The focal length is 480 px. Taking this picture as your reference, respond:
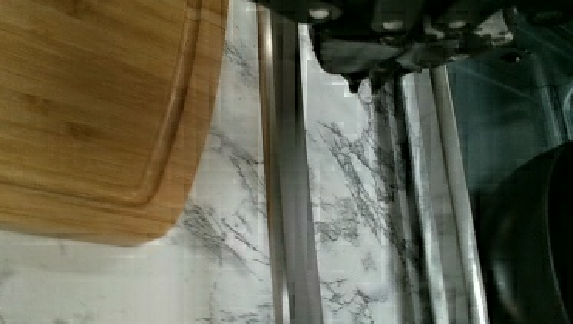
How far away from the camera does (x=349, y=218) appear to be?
1.019 ft

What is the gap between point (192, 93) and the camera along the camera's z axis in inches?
9.63

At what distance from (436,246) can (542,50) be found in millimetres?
210

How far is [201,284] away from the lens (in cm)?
24.1

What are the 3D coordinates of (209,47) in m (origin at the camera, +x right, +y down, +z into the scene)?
(-0.042, -0.062, 0.259)

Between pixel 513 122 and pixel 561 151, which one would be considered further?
pixel 513 122

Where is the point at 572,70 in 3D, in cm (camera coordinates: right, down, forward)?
(25.6, -8.2, 43.0)

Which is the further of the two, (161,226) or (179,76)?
(179,76)

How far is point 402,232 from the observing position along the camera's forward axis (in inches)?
13.05

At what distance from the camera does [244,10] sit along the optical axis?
30.8 cm

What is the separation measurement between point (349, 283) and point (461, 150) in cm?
13.3

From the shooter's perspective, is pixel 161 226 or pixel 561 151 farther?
pixel 561 151

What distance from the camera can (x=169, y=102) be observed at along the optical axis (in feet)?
0.771

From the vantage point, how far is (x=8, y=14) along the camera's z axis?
200 mm

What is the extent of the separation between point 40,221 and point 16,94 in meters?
0.053

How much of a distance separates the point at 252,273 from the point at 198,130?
84 mm

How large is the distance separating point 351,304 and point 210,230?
10.3 centimetres

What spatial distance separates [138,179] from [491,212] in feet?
0.741

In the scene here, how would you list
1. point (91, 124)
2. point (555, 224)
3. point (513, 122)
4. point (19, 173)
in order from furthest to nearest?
point (513, 122) > point (555, 224) > point (91, 124) > point (19, 173)

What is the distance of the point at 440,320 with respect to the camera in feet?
1.003

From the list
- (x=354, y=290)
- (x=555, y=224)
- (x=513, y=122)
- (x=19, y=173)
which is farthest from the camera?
(x=513, y=122)

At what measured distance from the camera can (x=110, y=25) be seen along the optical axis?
0.227m

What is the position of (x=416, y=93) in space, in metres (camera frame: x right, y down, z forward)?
(0.095, -0.051, 0.352)
